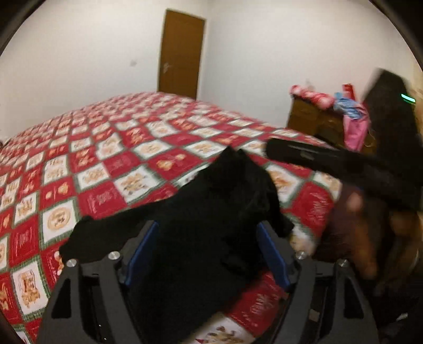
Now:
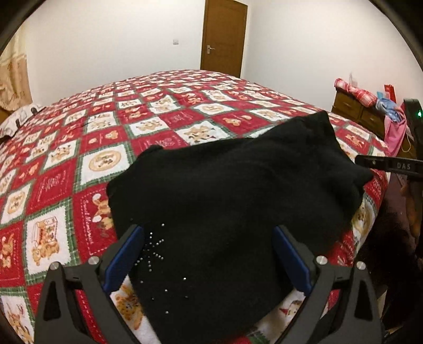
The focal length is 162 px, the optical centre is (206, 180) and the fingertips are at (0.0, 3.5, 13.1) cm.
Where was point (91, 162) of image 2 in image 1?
[49, 220]
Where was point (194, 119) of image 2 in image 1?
[132, 164]
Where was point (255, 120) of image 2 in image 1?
[188, 159]
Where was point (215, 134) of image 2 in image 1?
[147, 182]
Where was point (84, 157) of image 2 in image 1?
[43, 214]
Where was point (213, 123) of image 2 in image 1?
[146, 170]
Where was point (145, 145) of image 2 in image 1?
[88, 201]
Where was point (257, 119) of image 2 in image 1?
[189, 158]
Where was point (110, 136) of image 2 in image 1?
[61, 190]
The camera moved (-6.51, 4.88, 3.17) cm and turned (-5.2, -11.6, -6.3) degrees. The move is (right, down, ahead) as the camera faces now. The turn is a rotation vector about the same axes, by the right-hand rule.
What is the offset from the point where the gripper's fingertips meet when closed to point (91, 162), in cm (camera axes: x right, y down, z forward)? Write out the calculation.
Match in image 1: (49, 220)
Lens distortion: too large to triangulate
Depth ≈ 19.4 cm
Right of the camera ≈ -16.9 cm
Down from the camera ≈ -2.6 cm
Offset = (right, down, depth) − fingertips = (-16.9, -2.6, 19.4) − (0.0, 3.5, 13.1) = (-16.9, -6.1, 6.3) cm
Between the fingers? no
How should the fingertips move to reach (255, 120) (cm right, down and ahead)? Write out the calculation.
Match in image 1: (188, 159)
Lens distortion: too large to triangulate
Depth ≈ 30.9 cm
Right of the camera ≈ 10.2 cm
Down from the camera ≈ -12.6 cm
Offset = (right, down, depth) − fingertips = (10.2, -12.6, 30.9) − (0.0, 3.5, 13.1) = (10.2, -16.1, 17.8) cm
Between the fingers? no
